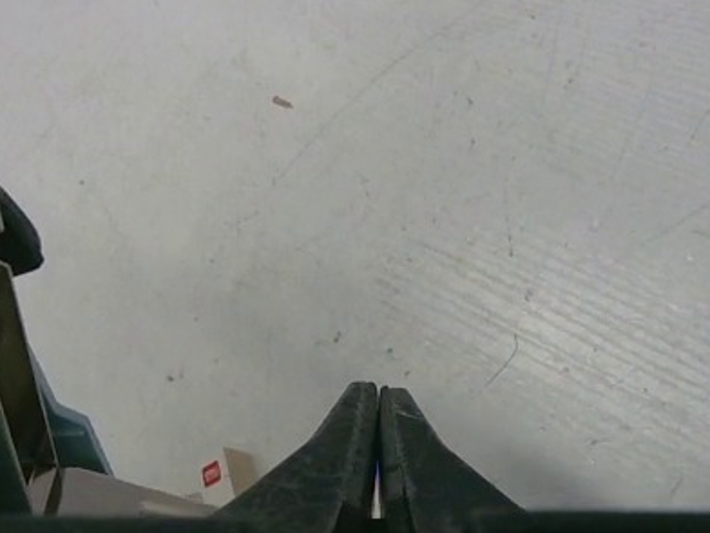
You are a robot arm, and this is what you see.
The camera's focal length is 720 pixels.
| pixel <201, 104> observed depth | 14 inches |
| depth at pixel <203, 454> | 12 inches |
| pixel <611, 367> distance from lens | 9 inches |
| pixel <441, 185> distance to camera | 11 inches |
| further back: pixel <312, 46> or pixel <142, 6> | pixel <142, 6> |
